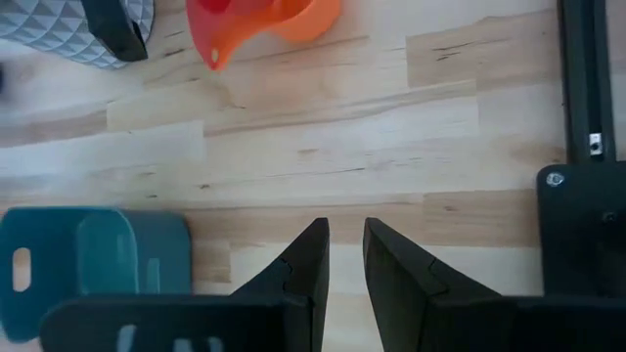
the orange cup at x=296, y=19 distance (gripper tips): 8 inches.
